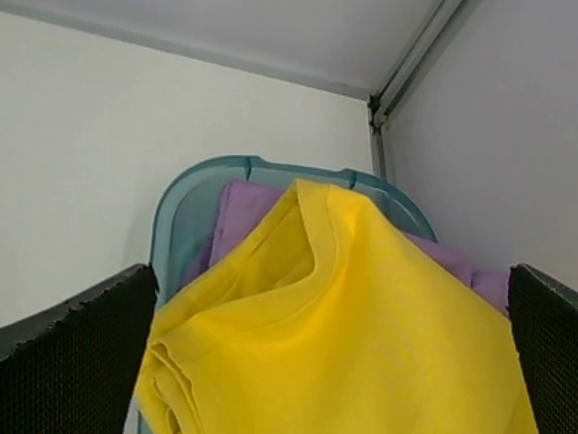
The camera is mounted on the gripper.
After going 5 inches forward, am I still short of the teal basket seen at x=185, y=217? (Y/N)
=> Y
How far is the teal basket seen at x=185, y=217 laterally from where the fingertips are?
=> Just about 12.2 centimeters left.
